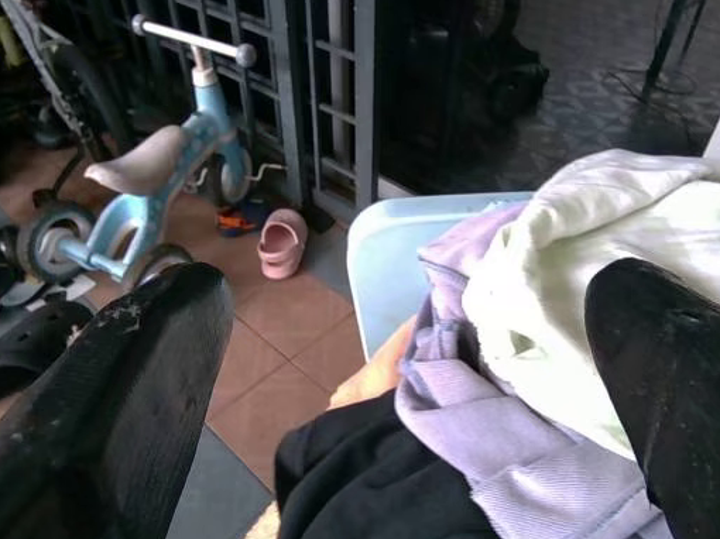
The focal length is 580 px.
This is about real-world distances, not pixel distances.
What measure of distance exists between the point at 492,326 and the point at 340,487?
0.334 feet

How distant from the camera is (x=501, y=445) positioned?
236 mm

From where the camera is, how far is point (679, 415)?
7.2 centimetres

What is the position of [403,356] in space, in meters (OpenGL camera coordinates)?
(0.024, -0.047, -0.314)

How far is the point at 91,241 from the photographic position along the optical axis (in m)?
1.10

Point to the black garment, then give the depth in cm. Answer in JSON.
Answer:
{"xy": [372, 517], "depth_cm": 24.1}

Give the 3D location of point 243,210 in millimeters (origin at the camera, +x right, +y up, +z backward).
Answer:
(-252, 129, -1262)

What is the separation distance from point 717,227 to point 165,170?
1.00m

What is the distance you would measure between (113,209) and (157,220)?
0.281ft

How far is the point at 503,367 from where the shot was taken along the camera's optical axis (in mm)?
248

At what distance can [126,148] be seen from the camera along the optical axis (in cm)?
118.0

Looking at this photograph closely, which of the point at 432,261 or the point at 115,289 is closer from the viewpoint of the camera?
the point at 432,261

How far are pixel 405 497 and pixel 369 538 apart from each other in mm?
22

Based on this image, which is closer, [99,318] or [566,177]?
[99,318]

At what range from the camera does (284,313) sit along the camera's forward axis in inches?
44.47

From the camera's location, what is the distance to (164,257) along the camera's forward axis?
1.03m

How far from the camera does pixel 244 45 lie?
3.367ft

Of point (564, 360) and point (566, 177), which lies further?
point (566, 177)
